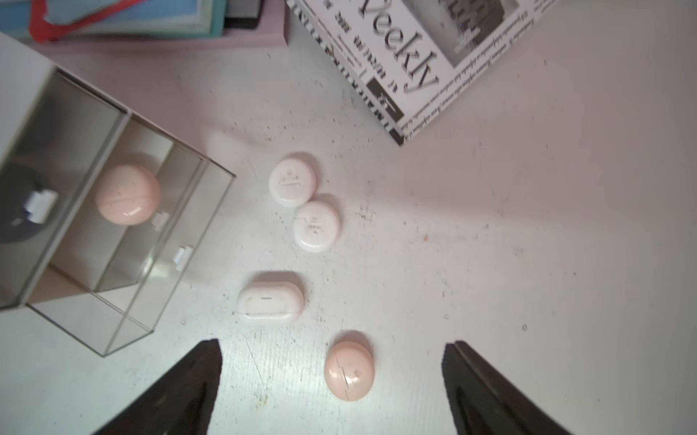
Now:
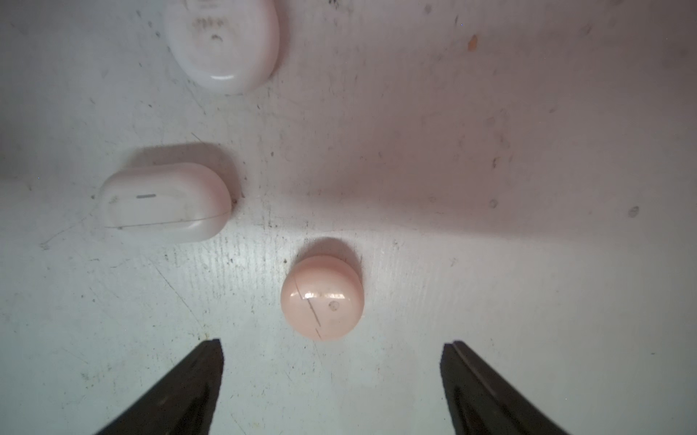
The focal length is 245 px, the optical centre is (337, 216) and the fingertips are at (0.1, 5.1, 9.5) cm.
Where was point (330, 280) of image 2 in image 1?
[355, 356]
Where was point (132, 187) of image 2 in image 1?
[260, 293]
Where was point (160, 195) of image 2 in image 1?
[273, 298]
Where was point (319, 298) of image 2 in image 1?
[349, 367]
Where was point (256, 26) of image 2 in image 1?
[332, 228]
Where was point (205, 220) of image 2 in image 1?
[292, 313]
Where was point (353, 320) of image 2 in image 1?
[368, 385]
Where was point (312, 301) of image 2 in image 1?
[344, 368]
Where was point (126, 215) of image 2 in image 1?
[253, 307]
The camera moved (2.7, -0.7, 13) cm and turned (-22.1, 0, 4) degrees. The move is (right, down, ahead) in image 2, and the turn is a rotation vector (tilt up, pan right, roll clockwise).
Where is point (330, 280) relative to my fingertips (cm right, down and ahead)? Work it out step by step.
Same point in image 1: (355, 356)
Lens distortion: small, but non-square pixels can throw off triangulation
Depth by eye ≈ 13.7 cm
Right of the camera ≈ -0.4 cm
Down from the camera ≈ 3.3 cm
Offset = (right, down, depth) - fingertips = (-0.4, 3.3, 13.7) - (0.1, 5.1, 9.5) = (-0.5, -1.8, 4.2) cm
Is that point where the fingertips would close? no
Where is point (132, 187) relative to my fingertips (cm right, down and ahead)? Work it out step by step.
Same point in image 1: (260, 293)
Lens distortion: small
Without the rotation = (260, 293) rotated by (22.1, 0, -4) degrees = (266, 201)
Disparity in x = 266 - 132 = 134 px
Pixels from centre = 266 - 337 = -71 px
Depth = (focal length * move right - pixels from centre * move ahead) / disparity = (245 * 2.7 - (-71) * 13) / 134 = (661.5 - (-923)) / 134 = 1584.5 / 134 = 11.8 cm
Right of the camera = (x - centre x) * depth / focal length = (132 - 337) * 11.8 / 245 = -9.9 cm
Down from the camera = (y - centre y) * depth / focal length = (187 - 216) * 11.8 / 245 = -1.4 cm
Offset = (right, down, depth) - fingertips = (-9.9, -1.4, 11.8) - (0.1, 5.1, 9.5) = (-10.0, -6.5, 2.3) cm
Is that point where the fingertips would close? no
